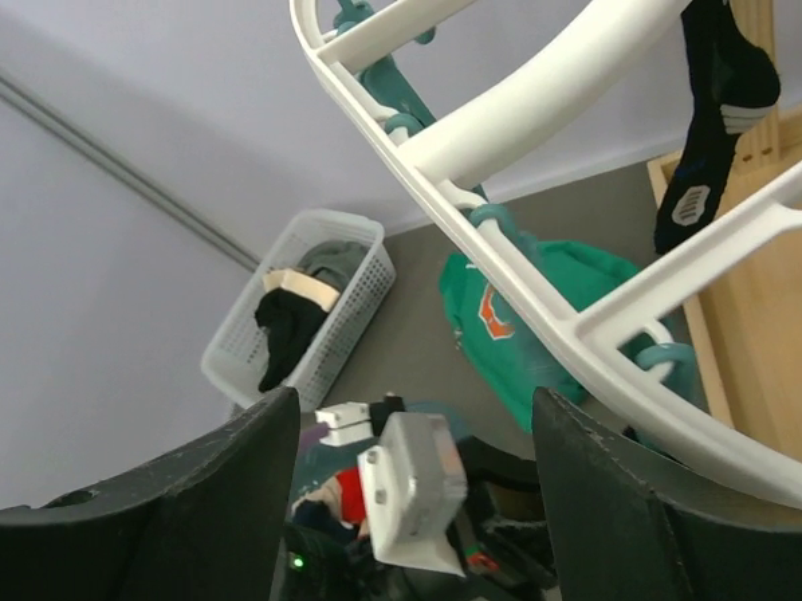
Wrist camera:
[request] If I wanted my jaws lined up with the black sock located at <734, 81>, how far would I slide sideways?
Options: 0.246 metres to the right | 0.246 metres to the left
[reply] 0.246 metres to the right
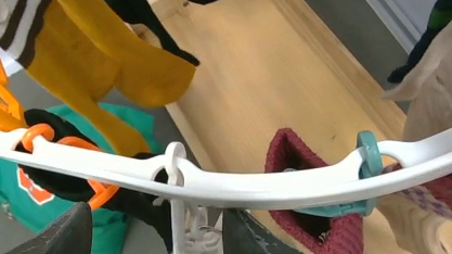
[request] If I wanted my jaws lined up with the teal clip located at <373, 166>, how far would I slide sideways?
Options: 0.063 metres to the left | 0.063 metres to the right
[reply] 0.063 metres to the right
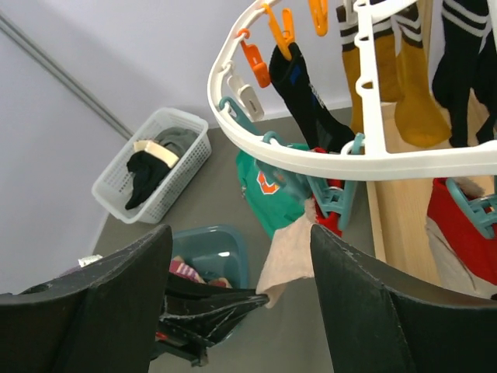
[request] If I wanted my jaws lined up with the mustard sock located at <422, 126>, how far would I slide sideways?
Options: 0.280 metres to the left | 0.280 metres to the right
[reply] 0.280 metres to the right
